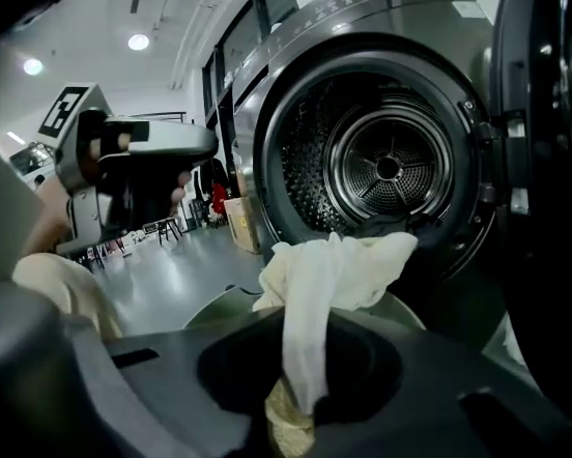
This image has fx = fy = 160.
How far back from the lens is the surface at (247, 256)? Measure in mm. The surface at (247, 256) sits 1309 mm from the camera.
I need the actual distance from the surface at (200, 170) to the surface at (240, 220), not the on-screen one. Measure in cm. The vector from the surface at (200, 170) to the surface at (240, 220) has a length of 233.8 cm.
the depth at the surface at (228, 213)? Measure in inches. In this image, the depth of the surface at (228, 213) is roughly 59.7 in.
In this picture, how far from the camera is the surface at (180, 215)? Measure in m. The surface at (180, 215) has a depth from the camera of 3.682 m.
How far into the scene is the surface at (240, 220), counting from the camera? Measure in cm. In this image, the depth of the surface at (240, 220) is roughly 128.4 cm.
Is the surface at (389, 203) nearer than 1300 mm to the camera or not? yes
